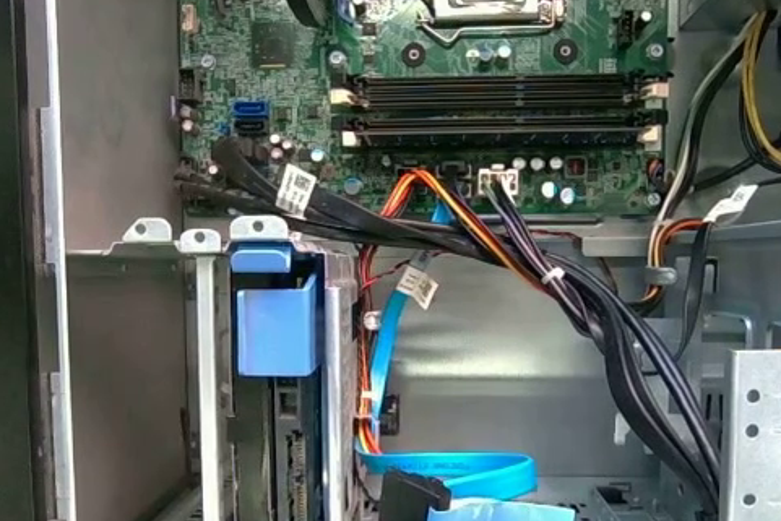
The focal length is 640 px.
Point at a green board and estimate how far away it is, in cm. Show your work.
Pixel: (249, 52)
Edges: (181, 64), (666, 64)
Size in pixels = 666 - 181 = 485 px
Physical size ~ 24.4 cm
Depth = focal length * physical size / size in pixels = 640 * 24.4 / 485 = 32.2 cm
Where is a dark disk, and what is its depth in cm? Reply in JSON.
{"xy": [411, 52], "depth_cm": 32.0}
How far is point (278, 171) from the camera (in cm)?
32.6
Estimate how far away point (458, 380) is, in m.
0.350
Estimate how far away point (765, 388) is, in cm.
17.9
